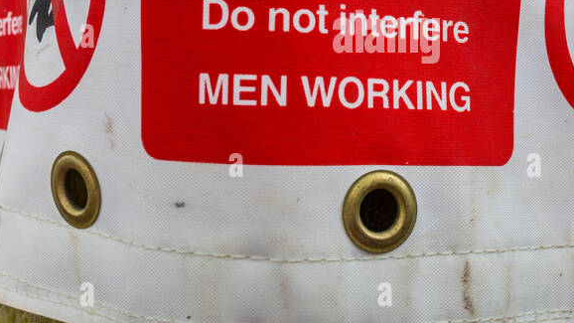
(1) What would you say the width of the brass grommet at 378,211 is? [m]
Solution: 0.023 m
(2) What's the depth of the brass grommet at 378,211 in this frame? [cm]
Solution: 36.7 cm
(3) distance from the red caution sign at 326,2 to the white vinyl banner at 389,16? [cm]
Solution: 2.0 cm
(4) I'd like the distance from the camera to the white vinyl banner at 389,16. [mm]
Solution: 362 mm
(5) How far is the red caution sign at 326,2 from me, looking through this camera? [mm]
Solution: 353 mm
